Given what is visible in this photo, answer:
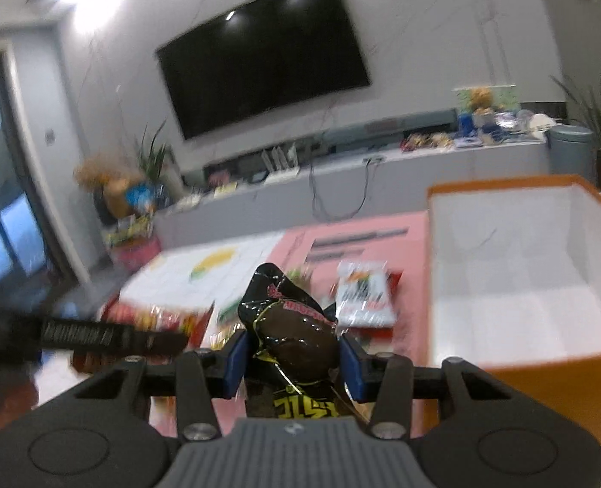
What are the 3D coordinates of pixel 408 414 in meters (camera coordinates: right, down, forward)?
(0.024, 0.037, 0.061)

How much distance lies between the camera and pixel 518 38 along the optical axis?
1.18 meters

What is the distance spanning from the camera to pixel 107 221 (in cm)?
222.5

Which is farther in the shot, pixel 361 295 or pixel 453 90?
pixel 453 90

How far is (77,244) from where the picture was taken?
222.1 cm

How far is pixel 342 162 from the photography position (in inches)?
66.40

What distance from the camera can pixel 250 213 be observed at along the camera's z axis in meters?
1.81

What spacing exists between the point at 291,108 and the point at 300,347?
1.80 metres

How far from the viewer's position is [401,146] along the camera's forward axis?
1669 mm

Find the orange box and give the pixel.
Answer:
[527, 360]

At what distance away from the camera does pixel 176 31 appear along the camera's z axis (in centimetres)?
162.4

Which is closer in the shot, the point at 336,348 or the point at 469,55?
the point at 336,348

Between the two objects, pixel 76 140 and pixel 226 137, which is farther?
pixel 76 140

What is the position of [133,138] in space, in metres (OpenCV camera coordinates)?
(-1.231, -0.801, 2.067)

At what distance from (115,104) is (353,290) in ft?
7.98

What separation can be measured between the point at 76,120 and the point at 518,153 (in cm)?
313.5

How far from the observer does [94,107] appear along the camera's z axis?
2.01 m

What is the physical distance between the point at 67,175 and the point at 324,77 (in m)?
2.16

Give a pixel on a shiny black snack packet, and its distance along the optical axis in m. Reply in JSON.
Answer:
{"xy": [296, 338], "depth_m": 0.126}
